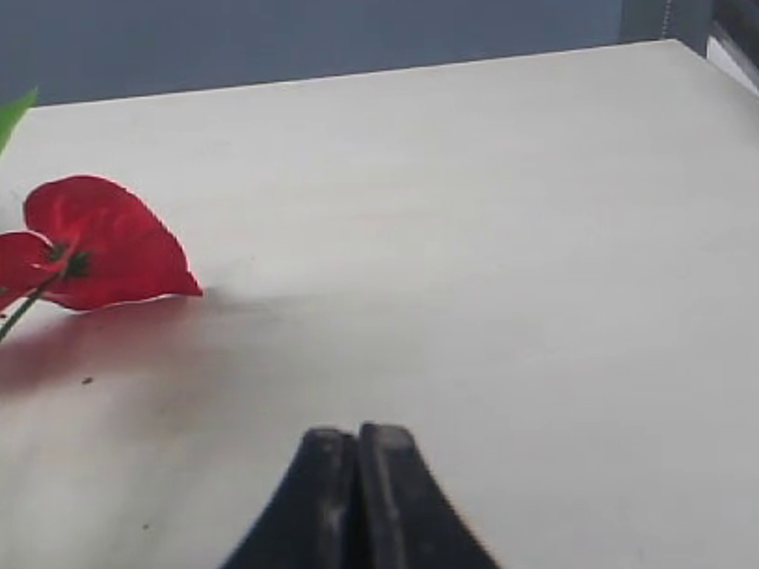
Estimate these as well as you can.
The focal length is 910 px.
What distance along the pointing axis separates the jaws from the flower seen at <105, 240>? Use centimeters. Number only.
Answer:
27.8
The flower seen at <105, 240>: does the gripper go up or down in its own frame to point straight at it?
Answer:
down
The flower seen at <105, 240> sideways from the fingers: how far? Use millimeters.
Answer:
left 109
